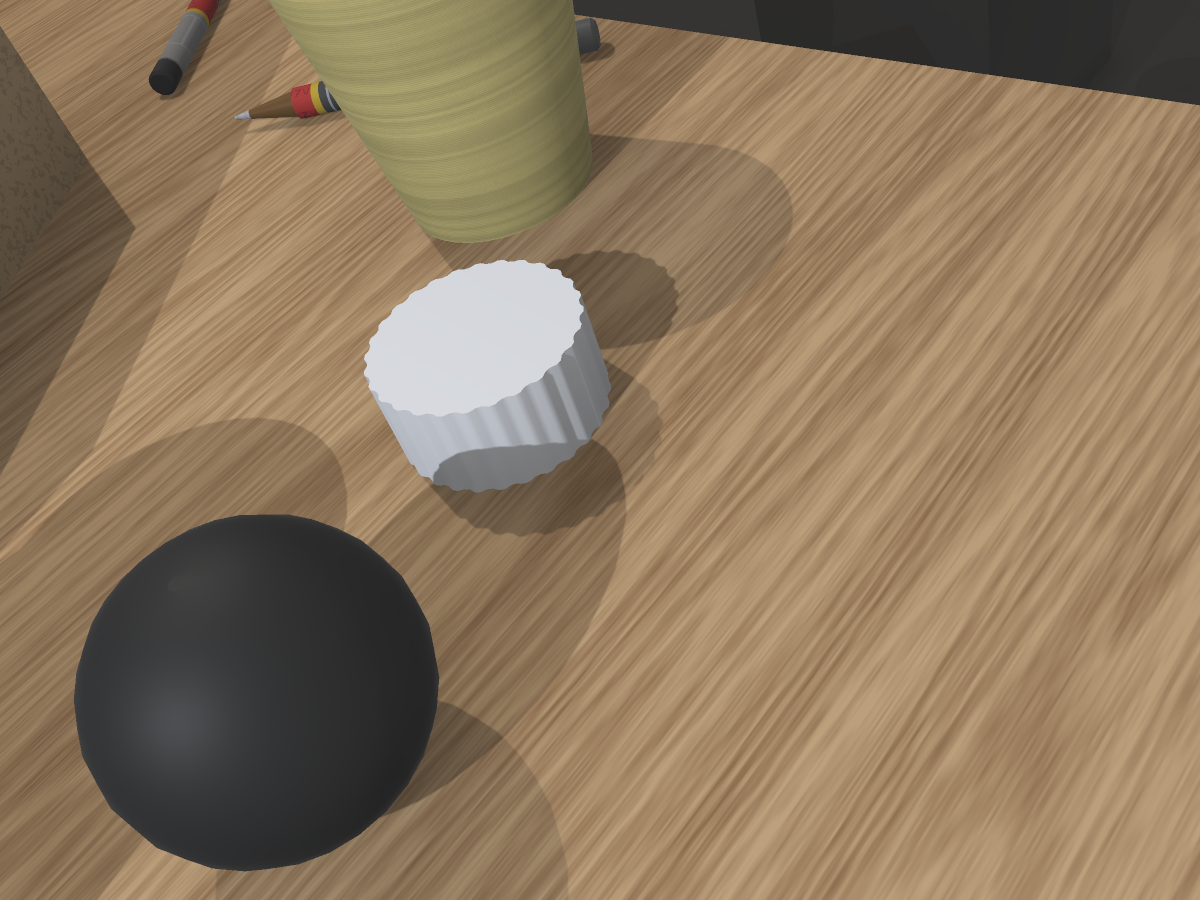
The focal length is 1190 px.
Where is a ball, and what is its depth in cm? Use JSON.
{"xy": [256, 692], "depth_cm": 16.8}
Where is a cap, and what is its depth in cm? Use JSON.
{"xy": [489, 375], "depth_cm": 24.3}
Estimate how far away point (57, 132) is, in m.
0.404
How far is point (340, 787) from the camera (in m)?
0.175
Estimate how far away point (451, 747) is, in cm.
21.2
